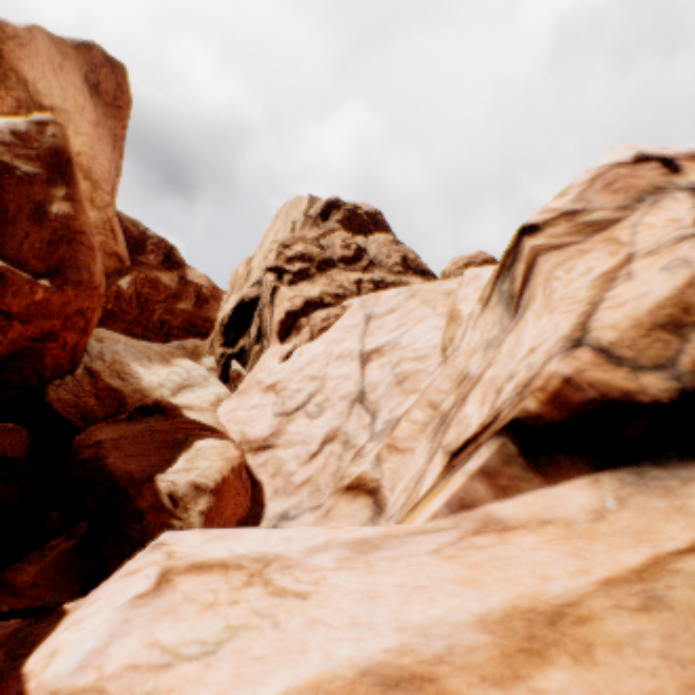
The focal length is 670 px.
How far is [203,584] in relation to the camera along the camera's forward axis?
554 cm

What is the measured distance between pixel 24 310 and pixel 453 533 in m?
20.1

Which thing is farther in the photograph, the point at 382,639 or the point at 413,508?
the point at 413,508

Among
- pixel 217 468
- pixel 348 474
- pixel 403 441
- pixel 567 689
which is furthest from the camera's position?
pixel 217 468

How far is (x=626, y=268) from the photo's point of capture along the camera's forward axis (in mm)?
7717

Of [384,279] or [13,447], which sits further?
[384,279]

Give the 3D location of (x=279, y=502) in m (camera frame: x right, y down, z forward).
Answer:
(-2.30, 5.13, 21.51)

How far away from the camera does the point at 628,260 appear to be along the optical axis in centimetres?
801

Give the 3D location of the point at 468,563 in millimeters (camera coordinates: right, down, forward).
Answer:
(946, 1745, 5369)

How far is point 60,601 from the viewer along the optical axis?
67.2 feet

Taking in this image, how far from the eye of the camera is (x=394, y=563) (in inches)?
218

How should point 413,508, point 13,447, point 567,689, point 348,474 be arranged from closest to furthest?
point 567,689
point 413,508
point 348,474
point 13,447

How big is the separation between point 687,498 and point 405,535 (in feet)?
7.46

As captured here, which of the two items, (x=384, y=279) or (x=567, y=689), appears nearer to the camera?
(x=567, y=689)

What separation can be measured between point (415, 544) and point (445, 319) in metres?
18.0

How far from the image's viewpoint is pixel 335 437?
2252 centimetres

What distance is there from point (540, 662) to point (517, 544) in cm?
150

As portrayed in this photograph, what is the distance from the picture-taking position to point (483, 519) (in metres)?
6.06

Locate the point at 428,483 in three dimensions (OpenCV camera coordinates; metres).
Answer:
(0.92, 1.63, 7.98)

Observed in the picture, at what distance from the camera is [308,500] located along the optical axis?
20.8 meters

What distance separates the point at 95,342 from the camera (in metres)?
30.9

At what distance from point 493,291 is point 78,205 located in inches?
760

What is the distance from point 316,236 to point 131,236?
25.8 meters
